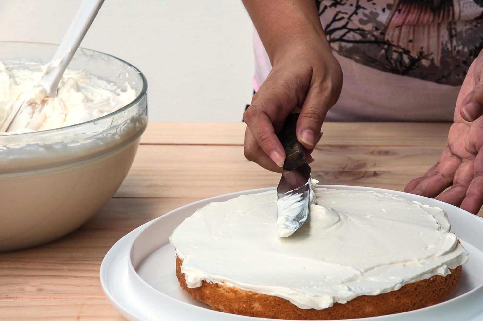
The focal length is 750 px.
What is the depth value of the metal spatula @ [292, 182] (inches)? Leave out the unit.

24.1

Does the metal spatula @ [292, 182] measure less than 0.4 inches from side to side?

No.

